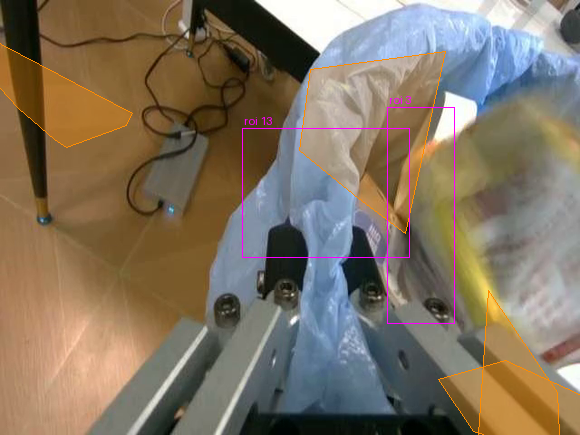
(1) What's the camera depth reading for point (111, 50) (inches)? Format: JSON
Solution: {"estimate_in": 45.0}
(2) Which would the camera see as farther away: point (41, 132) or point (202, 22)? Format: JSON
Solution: {"estimate": "point (202, 22)"}
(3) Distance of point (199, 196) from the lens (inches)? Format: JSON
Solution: {"estimate_in": 41.4}
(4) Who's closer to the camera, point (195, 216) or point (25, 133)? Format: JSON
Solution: {"estimate": "point (25, 133)"}
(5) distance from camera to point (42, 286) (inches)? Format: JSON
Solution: {"estimate_in": 30.5}
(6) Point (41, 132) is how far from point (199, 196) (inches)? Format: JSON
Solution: {"estimate_in": 18.7}
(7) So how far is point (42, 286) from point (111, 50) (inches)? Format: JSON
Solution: {"estimate_in": 28.7}
